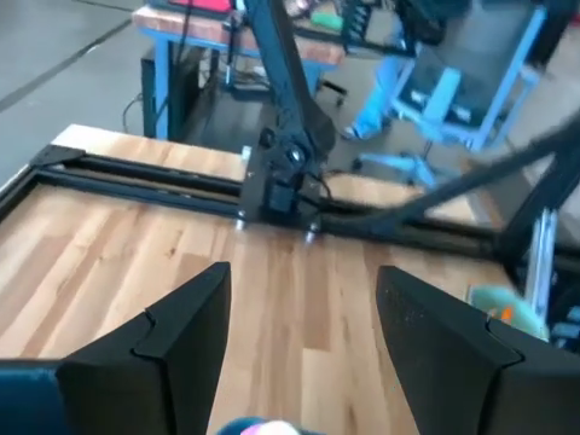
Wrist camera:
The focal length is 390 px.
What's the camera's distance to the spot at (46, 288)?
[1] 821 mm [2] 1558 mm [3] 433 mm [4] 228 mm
3
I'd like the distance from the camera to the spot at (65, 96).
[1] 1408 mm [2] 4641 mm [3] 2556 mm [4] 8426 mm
3
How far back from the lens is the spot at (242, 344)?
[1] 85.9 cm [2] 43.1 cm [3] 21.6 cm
2
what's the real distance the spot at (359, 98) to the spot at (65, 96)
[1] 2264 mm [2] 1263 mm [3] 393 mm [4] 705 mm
1
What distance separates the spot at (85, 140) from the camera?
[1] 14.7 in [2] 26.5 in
2
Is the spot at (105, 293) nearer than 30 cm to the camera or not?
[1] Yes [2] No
2
